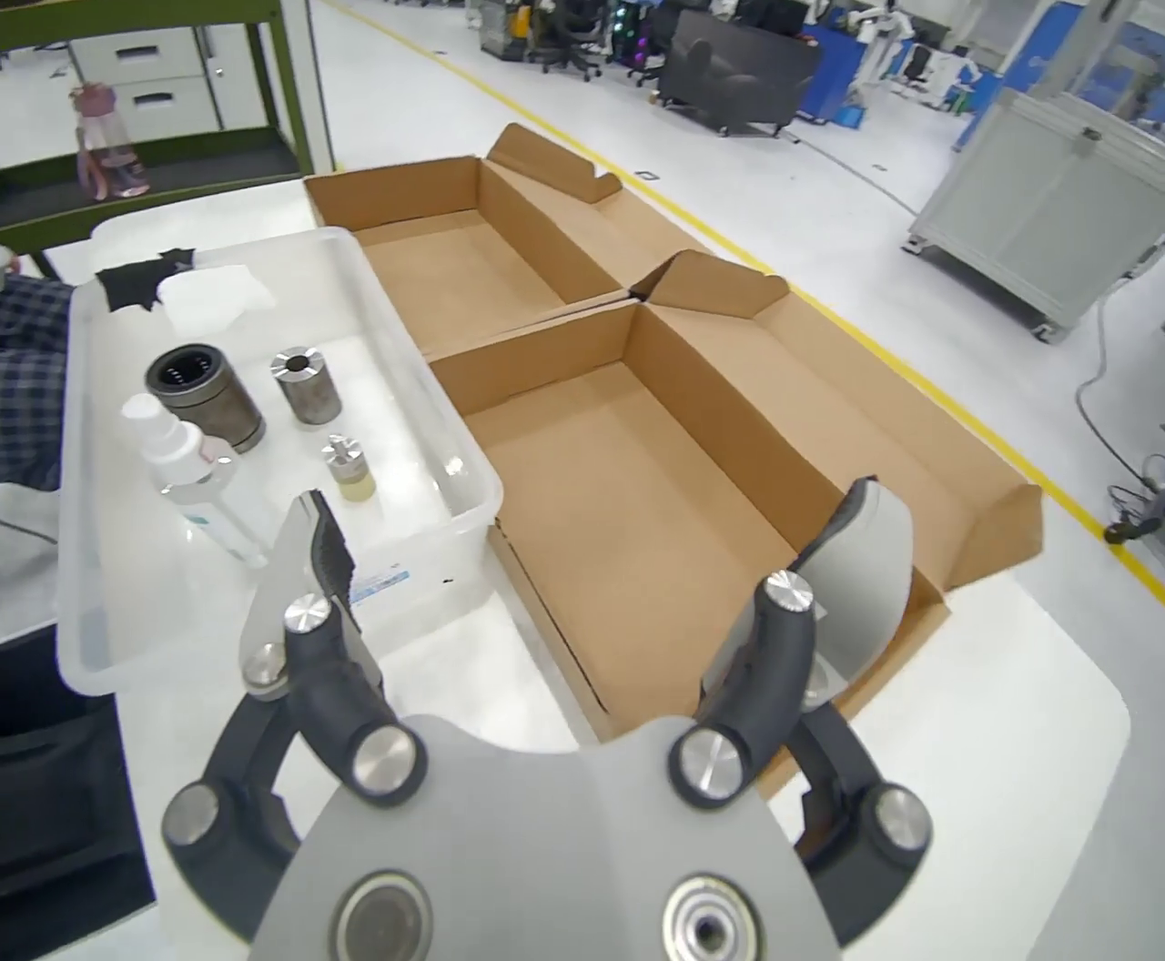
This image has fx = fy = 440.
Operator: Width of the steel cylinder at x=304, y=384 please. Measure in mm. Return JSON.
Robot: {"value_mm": 36}
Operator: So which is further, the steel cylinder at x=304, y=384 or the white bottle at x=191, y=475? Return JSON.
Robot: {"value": "steel cylinder"}
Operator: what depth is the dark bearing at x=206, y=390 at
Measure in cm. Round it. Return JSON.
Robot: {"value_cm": 29}
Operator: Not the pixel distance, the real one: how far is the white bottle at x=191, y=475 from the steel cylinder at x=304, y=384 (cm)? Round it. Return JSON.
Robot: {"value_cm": 13}
